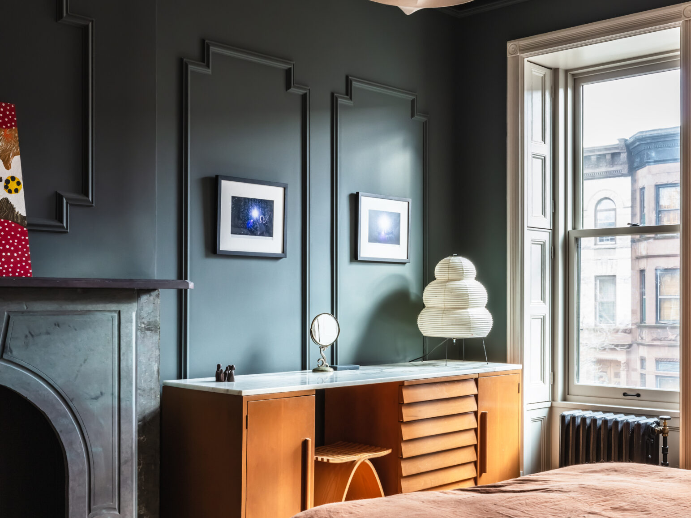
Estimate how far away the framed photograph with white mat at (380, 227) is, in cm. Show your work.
Opposite edges: (383, 196), (383, 261)
Real span ≈ 35.3 cm
Span in the image = 261 − 196 = 65 px
Focal length ≈ 860 px
Distance from the camera = focal length × real span / span in the image = 860 × 35.3 / 65 = 467.0 cm
